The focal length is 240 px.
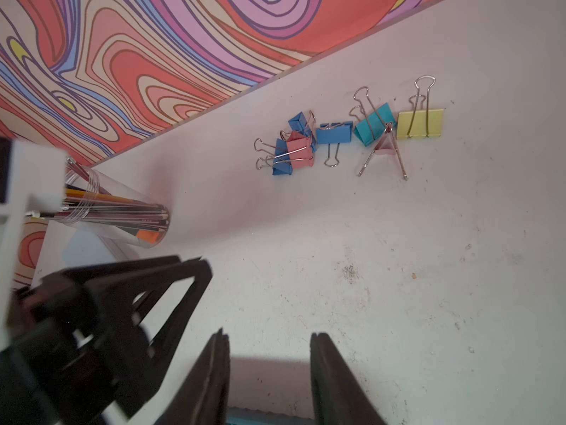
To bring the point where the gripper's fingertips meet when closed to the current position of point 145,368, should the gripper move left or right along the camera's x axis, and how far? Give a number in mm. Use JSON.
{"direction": "left", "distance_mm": 75}

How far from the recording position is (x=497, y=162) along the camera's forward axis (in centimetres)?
29.6

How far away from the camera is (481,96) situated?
330 mm

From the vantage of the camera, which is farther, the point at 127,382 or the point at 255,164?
the point at 255,164

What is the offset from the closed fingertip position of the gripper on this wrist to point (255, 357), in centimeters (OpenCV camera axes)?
(-3.4, 12.7, 21.7)

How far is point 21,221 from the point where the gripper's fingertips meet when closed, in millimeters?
131

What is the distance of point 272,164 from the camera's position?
414 millimetres

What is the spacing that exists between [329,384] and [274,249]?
28.9 cm

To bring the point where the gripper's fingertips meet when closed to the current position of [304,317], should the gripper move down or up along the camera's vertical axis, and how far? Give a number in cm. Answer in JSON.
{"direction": "down", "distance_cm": 7.6}

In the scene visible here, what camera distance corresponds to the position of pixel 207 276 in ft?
0.607

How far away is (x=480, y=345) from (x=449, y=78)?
1.079ft

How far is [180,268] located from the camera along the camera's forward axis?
16.6 cm

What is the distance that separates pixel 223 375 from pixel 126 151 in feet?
2.149

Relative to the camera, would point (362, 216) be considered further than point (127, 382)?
Yes

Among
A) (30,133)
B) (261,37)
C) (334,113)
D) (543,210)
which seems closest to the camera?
(543,210)

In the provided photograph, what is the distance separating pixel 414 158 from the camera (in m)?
0.333

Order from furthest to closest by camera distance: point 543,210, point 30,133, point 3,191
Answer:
point 30,133 > point 543,210 > point 3,191

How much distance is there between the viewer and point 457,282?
26.8 cm

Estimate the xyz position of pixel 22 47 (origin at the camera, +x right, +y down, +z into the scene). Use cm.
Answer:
(-46.8, -27.7, 40.9)

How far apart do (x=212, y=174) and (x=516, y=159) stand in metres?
0.444

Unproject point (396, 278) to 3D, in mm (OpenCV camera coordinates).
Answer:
(135, 73, 290)

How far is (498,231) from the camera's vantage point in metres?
0.272

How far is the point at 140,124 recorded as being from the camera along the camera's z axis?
56.5cm

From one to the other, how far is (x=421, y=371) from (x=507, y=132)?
28.5 cm

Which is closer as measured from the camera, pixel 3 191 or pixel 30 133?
pixel 3 191

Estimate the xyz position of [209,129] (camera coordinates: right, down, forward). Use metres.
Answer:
(-0.158, -0.165, 0.504)

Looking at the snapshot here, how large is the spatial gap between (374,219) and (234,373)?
0.876 feet
